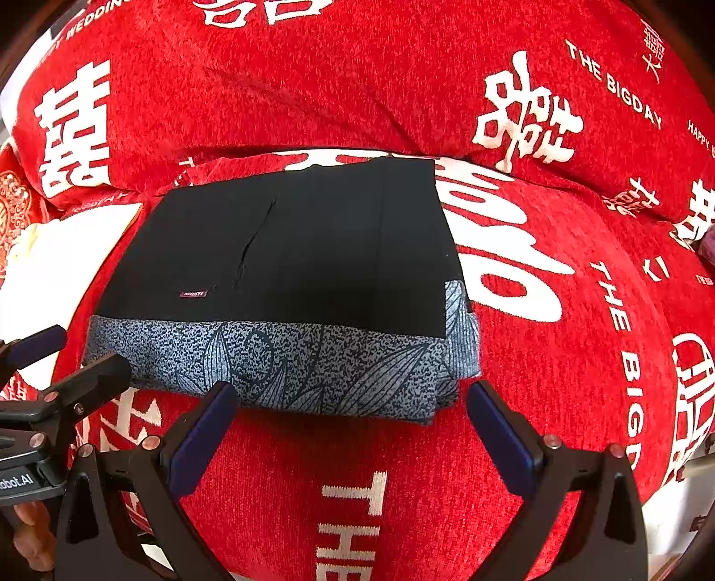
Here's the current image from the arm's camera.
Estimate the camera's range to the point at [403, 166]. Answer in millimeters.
197 millimeters
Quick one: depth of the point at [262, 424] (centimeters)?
17.0 centimeters
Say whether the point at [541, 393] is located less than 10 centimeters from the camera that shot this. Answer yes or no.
no
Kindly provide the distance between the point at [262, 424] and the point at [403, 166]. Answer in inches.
8.7 inches
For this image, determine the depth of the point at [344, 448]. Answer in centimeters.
16.1 centimeters
